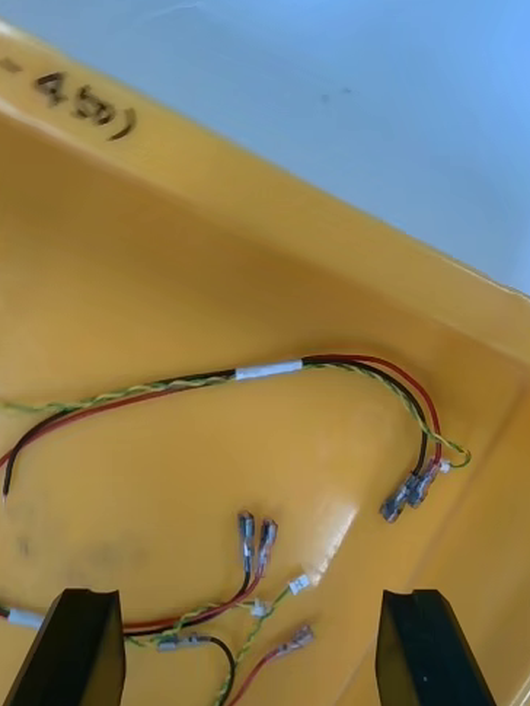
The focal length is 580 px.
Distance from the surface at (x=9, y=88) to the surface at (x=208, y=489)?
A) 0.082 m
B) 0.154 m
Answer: B)
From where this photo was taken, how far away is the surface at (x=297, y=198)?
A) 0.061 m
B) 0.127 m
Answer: B)
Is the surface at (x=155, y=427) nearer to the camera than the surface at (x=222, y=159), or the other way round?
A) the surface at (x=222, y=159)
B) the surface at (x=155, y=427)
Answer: A)
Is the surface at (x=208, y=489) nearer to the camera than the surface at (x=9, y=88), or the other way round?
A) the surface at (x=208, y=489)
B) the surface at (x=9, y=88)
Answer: B)
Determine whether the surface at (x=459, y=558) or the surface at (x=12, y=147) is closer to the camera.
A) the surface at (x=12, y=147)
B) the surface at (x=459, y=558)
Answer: A)
